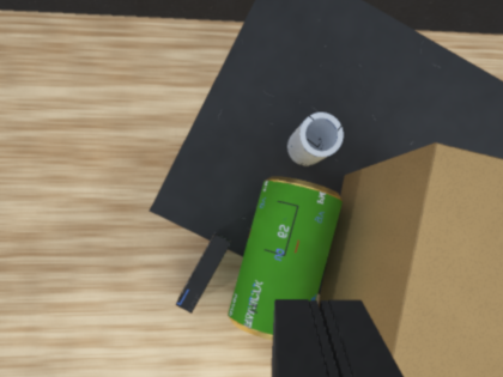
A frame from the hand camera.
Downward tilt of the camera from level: 82 deg
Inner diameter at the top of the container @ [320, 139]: 1 inch
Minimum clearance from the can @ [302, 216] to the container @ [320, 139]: 1 inch
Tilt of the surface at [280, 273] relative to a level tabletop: 11 deg
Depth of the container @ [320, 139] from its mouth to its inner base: 2 inches
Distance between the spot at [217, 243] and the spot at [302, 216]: 3 inches
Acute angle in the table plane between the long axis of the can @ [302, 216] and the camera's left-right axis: 75 deg
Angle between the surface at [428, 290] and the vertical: 90 deg
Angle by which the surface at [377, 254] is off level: 90 deg
